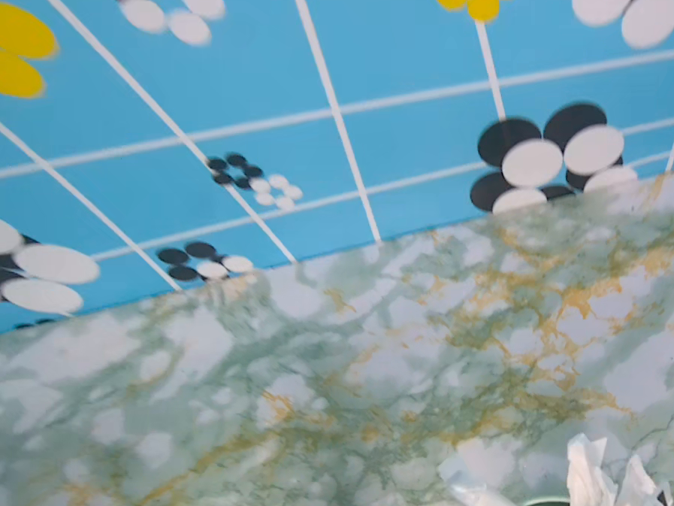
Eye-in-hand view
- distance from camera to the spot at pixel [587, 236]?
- 43.4 cm
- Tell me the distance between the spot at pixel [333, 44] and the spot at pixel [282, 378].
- 26.6 cm
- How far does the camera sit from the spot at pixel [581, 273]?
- 41.9 cm
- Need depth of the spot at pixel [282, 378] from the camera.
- 48.6 cm
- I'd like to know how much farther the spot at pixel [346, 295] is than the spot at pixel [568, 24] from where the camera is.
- 16.1 cm
